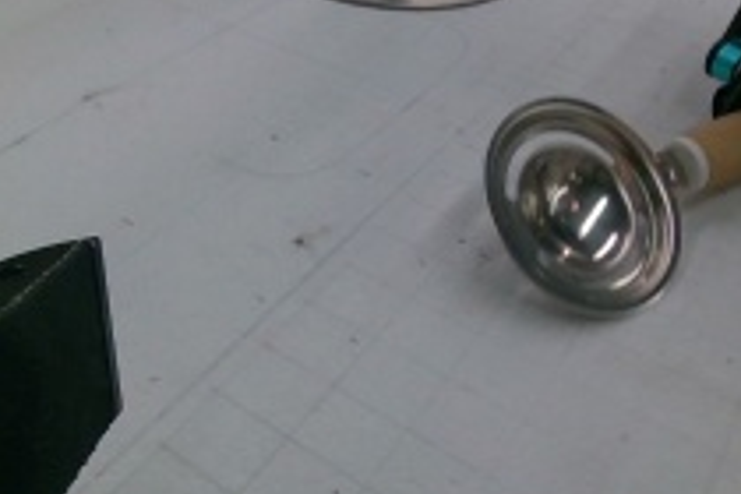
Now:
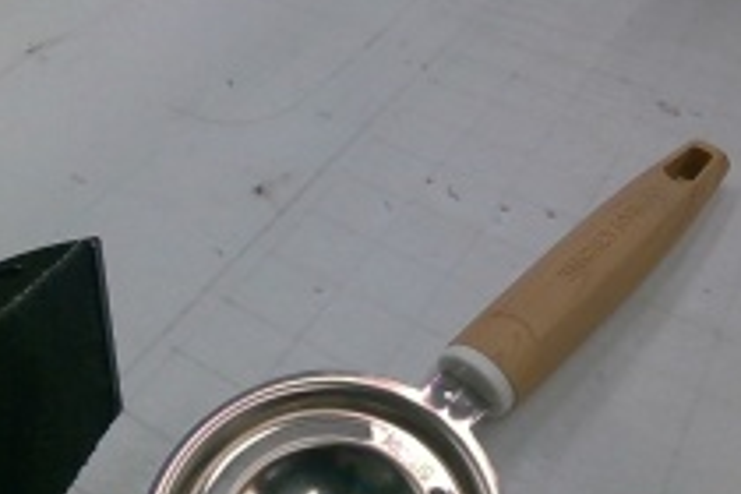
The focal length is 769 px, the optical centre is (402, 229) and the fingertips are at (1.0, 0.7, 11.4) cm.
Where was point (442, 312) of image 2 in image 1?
[473, 368]
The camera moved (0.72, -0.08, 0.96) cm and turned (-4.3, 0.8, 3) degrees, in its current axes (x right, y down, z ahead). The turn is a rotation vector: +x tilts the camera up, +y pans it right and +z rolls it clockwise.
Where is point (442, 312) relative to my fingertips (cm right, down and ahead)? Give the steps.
Match in image 1: (473, 368)
Lens distortion: small
Corrected for the turn = (473, 368) rotated by (4.3, -0.8, -3) degrees = (467, 305)
Shift in x = 467 - 442 = 25 px
Pixels from centre = 467 - 402 = 65 px
Depth = (focal length * move right - pixels from centre * move ahead) / shift = (769 * 0.72 - 65 * 0.96) / 25 = (553.68 - 62.4) / 25 = 491.28 / 25 = 19.7 cm
Right of the camera = (x - centre x) * depth / focal length = (442 - 402) * 19.7 / 769 = 1.0 cm
Down from the camera = (y - centre y) * depth / focal length = (312 - 229) * 19.7 / 769 = 2.1 cm
Offset = (right, down, depth) - fingertips = (1.0, 2.1, 19.7) - (1.0, 0.7, 11.4) = (0.0, 1.4, 8.3) cm
Between the fingers? no
